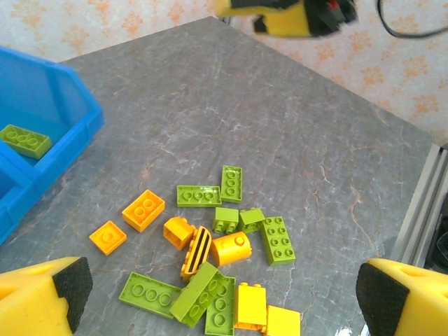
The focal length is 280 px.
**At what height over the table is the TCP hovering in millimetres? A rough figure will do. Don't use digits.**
two hundred fifty-six millimetres

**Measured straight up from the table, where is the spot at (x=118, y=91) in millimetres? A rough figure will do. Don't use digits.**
zero millimetres

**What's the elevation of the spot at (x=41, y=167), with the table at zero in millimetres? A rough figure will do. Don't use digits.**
fifty-seven millimetres

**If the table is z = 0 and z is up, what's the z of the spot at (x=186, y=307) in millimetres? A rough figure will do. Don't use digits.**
thirty-six millimetres

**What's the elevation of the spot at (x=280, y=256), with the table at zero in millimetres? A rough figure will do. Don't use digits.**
twenty-three millimetres

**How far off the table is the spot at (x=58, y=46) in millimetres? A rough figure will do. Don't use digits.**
twenty-seven millimetres

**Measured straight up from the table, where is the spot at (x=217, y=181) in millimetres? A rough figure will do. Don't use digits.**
zero millimetres

